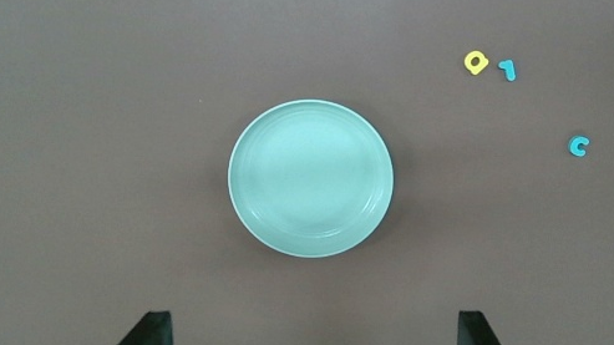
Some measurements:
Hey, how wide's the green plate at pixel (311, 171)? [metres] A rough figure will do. Around 0.20 m.
